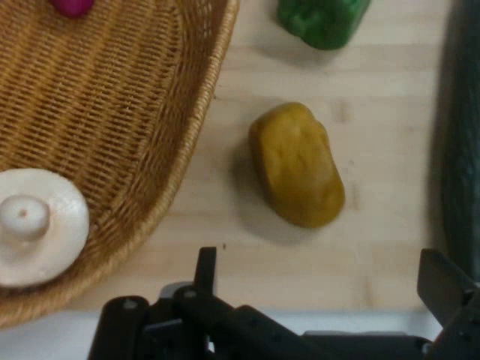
The maximum extent of the yellow-brown potato seen at (298, 166) is roughly 9.1 cm.
In the comparison between the white mushroom seen at (34, 226) and the green bell pepper seen at (322, 18), the closer to the camera is the white mushroom.
The true width of the yellow-brown potato seen at (298, 166) is 5.4 cm.
